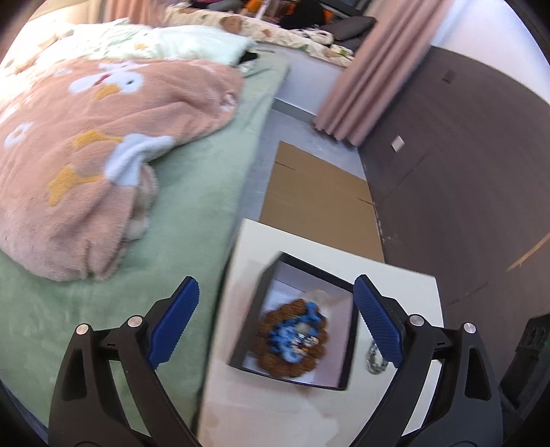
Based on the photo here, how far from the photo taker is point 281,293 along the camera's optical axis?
239mm

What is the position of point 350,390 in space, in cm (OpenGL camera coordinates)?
(9.5, -21.6, -19.1)

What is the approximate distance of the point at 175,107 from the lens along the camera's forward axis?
0.969 ft

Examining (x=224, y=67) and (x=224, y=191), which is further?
(x=224, y=67)

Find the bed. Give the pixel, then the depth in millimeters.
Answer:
[191,219], 255 millimeters

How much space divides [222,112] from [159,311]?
1.382ft

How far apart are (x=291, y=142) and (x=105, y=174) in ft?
4.198

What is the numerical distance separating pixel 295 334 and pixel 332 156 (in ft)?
4.676

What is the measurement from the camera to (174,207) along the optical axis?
25.4 cm

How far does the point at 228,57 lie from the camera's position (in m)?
0.510

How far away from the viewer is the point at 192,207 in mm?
266

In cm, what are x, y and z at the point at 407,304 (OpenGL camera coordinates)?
(23.9, -15.2, -30.5)

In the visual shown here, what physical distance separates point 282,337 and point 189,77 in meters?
0.451

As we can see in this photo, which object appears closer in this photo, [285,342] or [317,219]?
[285,342]

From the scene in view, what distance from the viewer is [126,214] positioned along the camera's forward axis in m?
0.187

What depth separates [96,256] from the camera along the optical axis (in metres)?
0.155

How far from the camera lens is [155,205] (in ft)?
0.794

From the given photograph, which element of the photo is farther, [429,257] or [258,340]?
[429,257]
